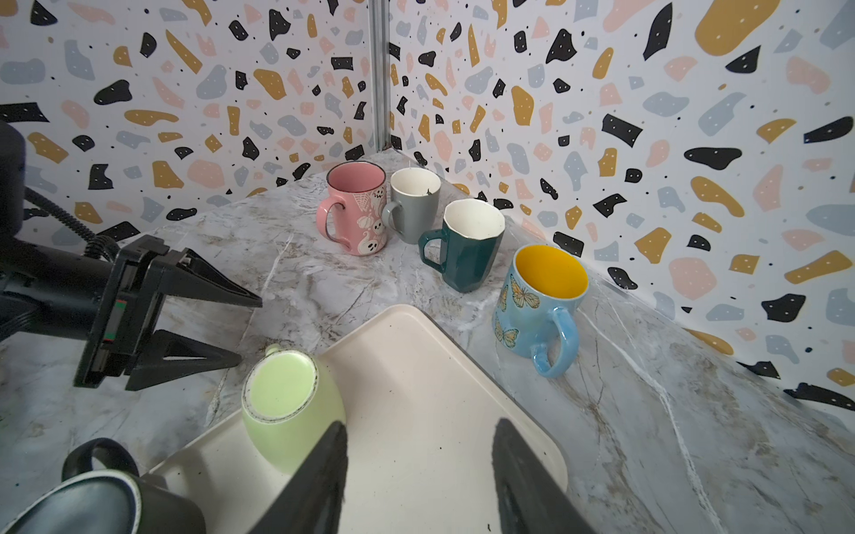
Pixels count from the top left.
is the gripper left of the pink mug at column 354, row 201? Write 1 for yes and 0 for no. 0
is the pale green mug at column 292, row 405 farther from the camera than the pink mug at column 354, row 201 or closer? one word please closer
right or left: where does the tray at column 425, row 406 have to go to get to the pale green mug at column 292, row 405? left
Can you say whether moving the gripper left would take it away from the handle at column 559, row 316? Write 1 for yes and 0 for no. 1
